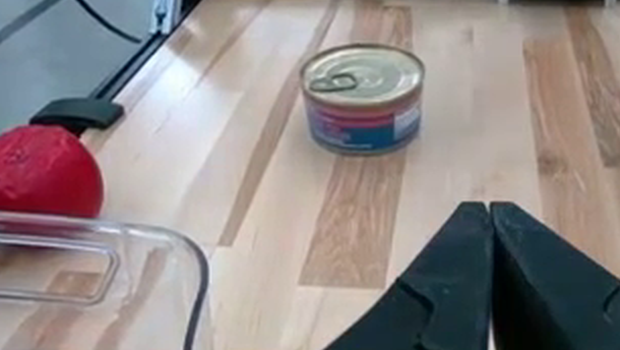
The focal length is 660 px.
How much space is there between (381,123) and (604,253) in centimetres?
16.2

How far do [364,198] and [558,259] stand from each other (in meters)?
0.332

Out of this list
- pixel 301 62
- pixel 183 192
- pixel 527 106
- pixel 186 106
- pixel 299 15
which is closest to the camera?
pixel 183 192

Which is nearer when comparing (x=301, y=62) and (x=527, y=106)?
(x=527, y=106)

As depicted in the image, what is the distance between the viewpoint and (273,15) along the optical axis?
25.40 inches

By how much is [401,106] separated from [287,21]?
235 millimetres

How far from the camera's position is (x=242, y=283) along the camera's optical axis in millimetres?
366

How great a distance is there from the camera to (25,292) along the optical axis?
1.245 ft

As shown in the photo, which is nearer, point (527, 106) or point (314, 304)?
point (314, 304)

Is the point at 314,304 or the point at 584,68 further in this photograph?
the point at 584,68

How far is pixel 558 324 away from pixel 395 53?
0.417 meters

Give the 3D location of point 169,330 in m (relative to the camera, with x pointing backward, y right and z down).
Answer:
(-0.347, -0.066, 0.075)

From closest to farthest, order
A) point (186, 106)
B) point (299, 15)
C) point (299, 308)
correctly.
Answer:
1. point (299, 308)
2. point (186, 106)
3. point (299, 15)

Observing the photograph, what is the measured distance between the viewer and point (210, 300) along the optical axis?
355 millimetres

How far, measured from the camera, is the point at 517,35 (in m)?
0.569

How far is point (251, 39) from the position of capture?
0.606 m

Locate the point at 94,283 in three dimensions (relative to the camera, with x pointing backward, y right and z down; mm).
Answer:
(-378, -111, 56)

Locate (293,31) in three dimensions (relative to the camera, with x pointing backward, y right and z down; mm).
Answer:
(-612, -14, -132)

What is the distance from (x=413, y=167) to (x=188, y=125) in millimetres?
171

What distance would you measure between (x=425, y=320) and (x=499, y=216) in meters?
0.034

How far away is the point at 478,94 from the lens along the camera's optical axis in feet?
1.623

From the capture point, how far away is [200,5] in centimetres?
67.6

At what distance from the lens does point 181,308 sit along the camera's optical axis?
1.170 ft
